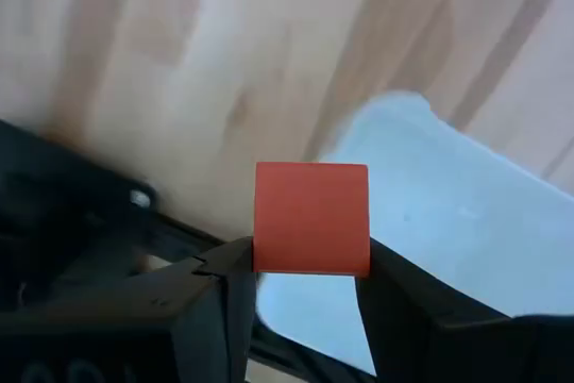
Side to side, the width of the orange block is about 0.03 m.
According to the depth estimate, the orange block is 0.09 m from the camera.
